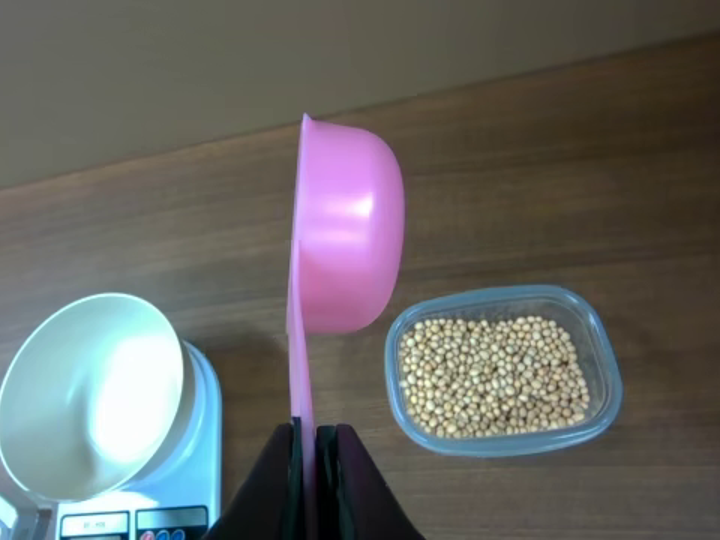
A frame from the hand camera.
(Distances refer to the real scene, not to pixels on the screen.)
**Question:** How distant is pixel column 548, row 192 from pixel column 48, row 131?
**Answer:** 22.8 inches

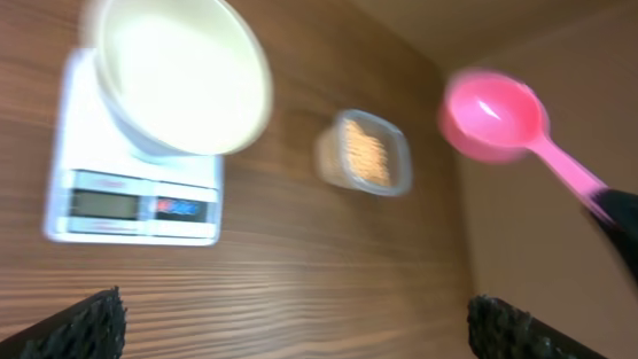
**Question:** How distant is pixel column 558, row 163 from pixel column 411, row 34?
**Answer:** 26.7 inches

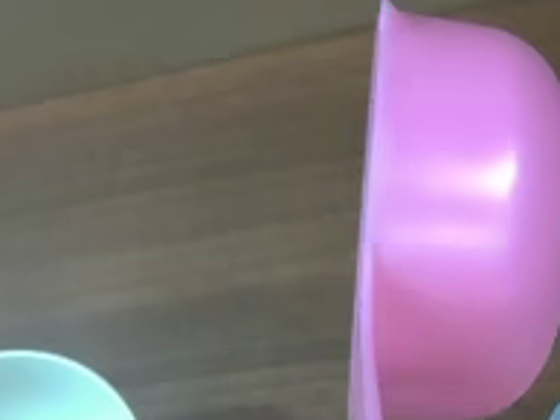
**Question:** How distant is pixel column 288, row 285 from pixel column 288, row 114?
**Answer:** 4.9 inches

